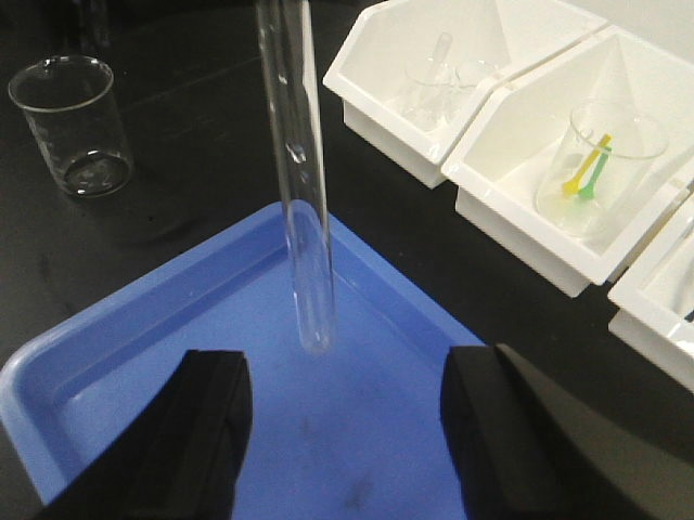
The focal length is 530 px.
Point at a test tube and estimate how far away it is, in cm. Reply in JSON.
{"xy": [285, 38], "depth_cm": 13.6}
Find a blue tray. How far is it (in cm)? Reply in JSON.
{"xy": [348, 444], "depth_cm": 36.8}
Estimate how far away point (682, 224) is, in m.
0.38
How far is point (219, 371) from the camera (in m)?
0.11
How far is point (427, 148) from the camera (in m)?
0.47
